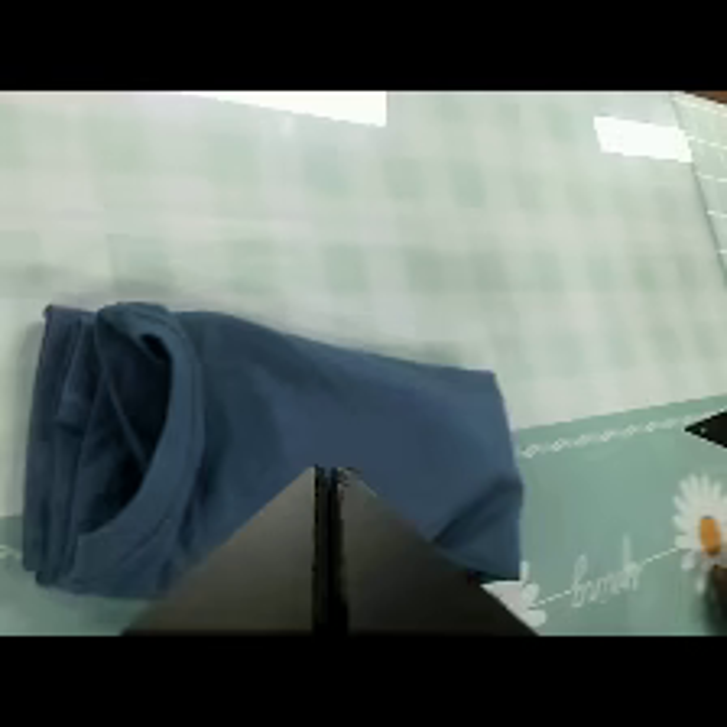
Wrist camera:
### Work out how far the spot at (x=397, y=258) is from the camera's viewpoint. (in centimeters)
58.4 cm

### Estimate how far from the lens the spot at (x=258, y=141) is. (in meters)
0.535 m

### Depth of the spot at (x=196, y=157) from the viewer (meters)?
0.502 m

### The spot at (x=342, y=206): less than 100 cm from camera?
yes

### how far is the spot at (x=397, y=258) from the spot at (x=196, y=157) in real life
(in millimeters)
167 mm

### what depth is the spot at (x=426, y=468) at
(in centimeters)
49.4 cm

